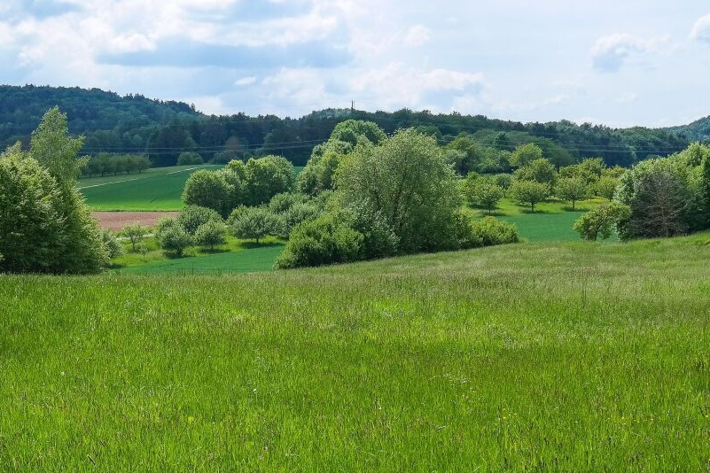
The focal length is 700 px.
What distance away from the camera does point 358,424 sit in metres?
6.95

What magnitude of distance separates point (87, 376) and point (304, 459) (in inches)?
145

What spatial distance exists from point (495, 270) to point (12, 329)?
81.8ft

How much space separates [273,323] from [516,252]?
133 feet

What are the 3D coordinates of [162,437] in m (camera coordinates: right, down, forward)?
(-1.79, 1.86, 6.12)

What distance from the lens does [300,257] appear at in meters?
61.6

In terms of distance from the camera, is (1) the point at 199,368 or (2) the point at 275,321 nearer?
(1) the point at 199,368

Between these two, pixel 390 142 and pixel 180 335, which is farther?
pixel 390 142

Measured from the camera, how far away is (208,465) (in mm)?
5577

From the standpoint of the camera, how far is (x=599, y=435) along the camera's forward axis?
6.99m

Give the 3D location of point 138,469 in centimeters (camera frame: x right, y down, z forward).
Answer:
(-177, 190, 532)

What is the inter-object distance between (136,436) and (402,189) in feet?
210

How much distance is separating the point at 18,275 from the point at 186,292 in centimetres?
707

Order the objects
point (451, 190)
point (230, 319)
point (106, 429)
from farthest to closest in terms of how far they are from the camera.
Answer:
point (451, 190)
point (230, 319)
point (106, 429)

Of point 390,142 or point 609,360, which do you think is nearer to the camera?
point 609,360

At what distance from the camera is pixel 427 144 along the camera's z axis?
70.5 meters

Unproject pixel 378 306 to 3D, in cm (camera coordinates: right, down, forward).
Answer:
(48, 160, 1566)

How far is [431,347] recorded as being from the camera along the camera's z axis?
1120 cm

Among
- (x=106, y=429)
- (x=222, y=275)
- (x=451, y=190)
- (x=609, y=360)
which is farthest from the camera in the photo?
(x=451, y=190)

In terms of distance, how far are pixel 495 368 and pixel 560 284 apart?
525 inches

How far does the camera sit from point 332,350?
35.1ft

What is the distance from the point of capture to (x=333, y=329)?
12.4m

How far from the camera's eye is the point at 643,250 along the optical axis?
51.1 metres
